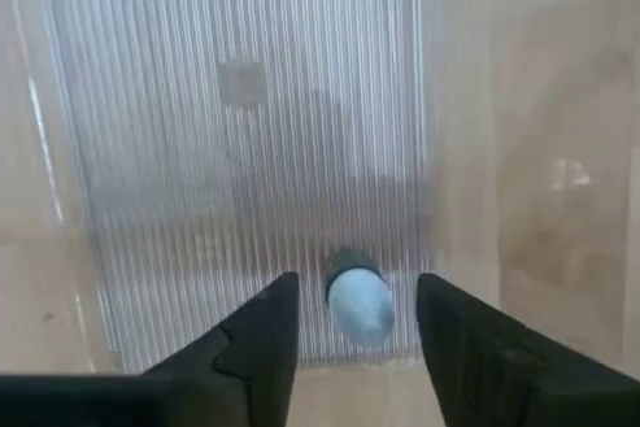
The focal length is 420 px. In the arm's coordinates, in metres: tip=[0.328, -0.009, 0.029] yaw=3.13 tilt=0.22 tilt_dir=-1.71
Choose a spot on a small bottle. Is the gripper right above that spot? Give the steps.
Small bottle: at (358, 293)
Spot straight below the gripper: (359, 305)
Error right in the picture ≈ -0.003 m
Error up in the picture ≈ 0.008 m
Picture right, in the arm's axes = (cos(yaw), sin(yaw)) = (cos(3.13), sin(3.13)) = (-1.000, 0.012)
Picture up, in the arm's axes = (-sin(yaw), cos(yaw)) = (-0.012, -1.000)
Move = error right · picture right + error up · picture up = -0.003 · (-1.000, 0.012) + 0.008 · (-0.012, -1.000) = (0.003, -0.008) m
New position = tip + move = (0.328, -0.009) + (0.003, -0.008) = (0.331, -0.017) m
Length of the move = √(0.003² + (-0.008)²) = 0.009 m
Lined up (within 0.02 m)? 0.009 < 0.02, so yes
